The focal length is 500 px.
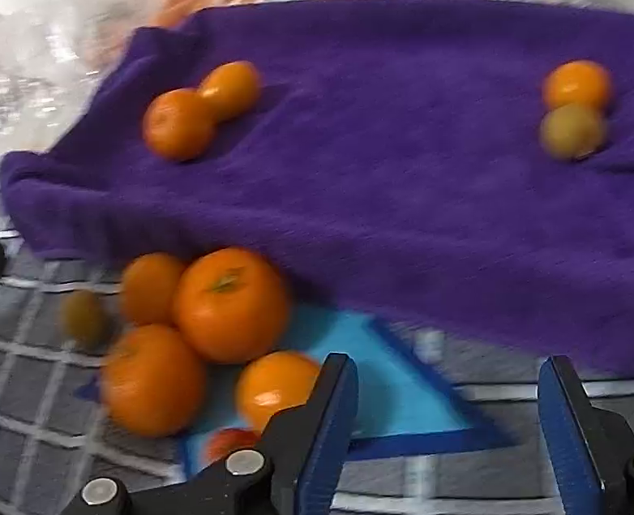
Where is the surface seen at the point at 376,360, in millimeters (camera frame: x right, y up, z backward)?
(20, -36, -174)

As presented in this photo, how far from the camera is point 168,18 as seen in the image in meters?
0.379

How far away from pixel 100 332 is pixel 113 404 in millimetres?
55

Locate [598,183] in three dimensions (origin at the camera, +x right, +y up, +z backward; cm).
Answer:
(11.9, 3.2, -18.8)

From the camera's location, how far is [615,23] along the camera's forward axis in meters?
0.230

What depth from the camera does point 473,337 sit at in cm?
16.5

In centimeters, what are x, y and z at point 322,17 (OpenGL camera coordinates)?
(-0.3, 16.5, -32.1)

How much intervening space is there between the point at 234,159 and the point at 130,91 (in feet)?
0.373

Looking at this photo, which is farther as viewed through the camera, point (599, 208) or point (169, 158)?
point (169, 158)

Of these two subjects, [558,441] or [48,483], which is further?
[48,483]

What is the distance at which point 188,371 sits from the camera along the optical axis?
170 mm

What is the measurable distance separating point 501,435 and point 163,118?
8.90 inches

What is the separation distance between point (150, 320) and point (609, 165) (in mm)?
201

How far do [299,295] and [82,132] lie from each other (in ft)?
0.638

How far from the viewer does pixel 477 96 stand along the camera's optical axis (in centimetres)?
25.3

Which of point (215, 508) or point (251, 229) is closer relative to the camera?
point (215, 508)

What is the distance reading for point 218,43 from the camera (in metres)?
0.355

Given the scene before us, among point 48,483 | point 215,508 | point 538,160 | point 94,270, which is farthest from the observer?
point 94,270

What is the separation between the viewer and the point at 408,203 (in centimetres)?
21.2

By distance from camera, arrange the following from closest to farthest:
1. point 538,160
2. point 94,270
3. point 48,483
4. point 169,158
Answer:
point 48,483 < point 538,160 < point 94,270 < point 169,158

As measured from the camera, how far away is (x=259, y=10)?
1.116ft

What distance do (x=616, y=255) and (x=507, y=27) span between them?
0.174 m

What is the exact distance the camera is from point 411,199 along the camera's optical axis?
0.214 meters
